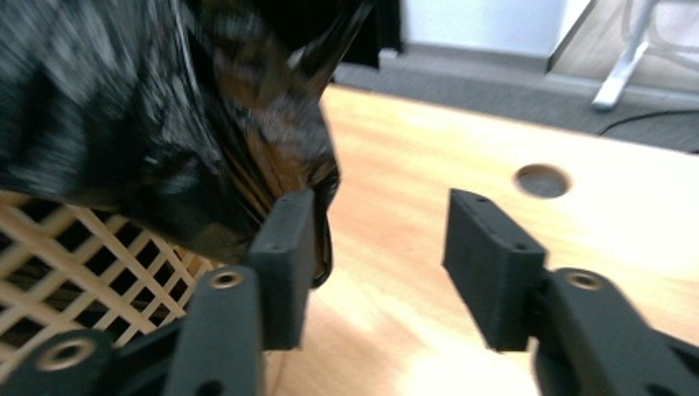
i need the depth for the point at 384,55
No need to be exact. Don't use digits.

two thousand twenty-nine millimetres

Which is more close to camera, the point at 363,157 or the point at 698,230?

the point at 698,230

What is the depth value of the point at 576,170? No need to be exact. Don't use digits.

three hundred fifty-one millimetres

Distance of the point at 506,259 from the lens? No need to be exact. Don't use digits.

seventy millimetres

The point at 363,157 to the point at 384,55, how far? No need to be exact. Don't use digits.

one thousand seven hundred eighty-five millimetres

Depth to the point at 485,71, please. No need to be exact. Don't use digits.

one thousand six hundred ninety-five millimetres

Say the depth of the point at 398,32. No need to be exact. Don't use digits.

one thousand eight hundred eighty-nine millimetres

